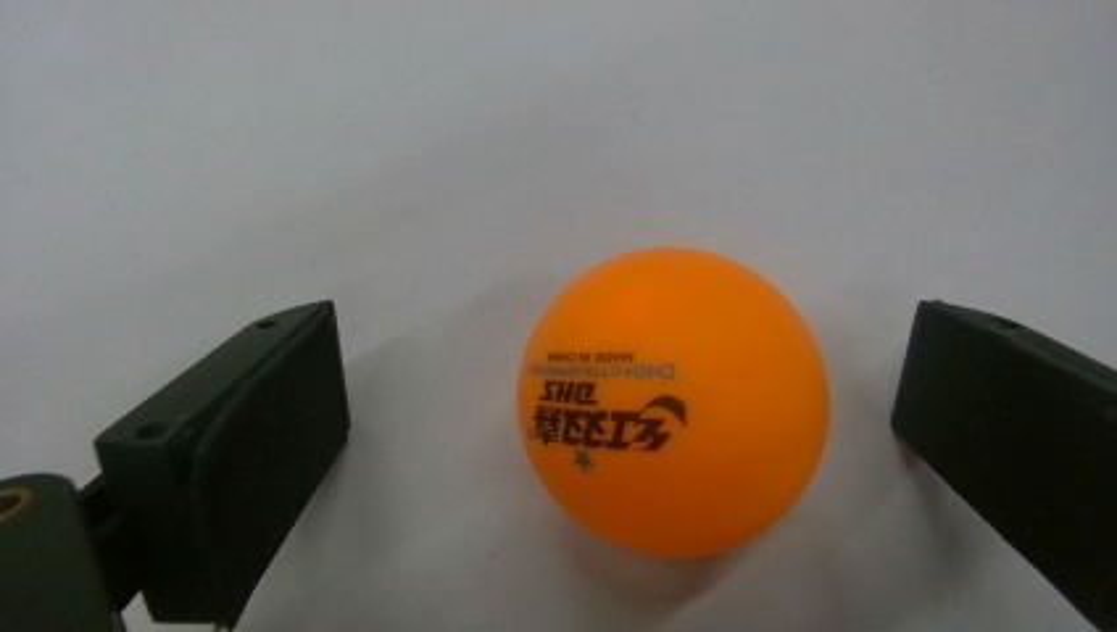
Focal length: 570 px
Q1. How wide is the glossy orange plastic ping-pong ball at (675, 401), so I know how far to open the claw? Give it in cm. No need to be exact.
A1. 4 centimeters

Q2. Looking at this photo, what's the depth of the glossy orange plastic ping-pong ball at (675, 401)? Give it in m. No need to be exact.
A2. 0.06 meters

